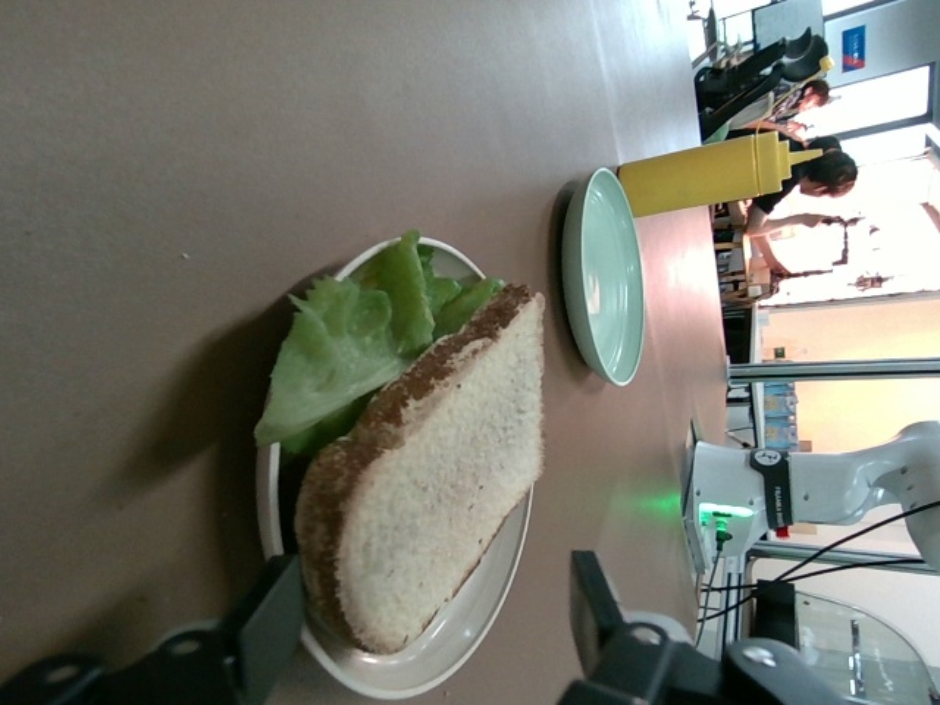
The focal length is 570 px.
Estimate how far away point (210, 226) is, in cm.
19.2
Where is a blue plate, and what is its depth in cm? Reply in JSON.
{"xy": [602, 268], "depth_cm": 56.6}
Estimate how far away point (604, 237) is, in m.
0.56
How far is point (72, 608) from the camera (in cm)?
15.0
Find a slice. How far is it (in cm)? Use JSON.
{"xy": [403, 505], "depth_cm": 20.1}
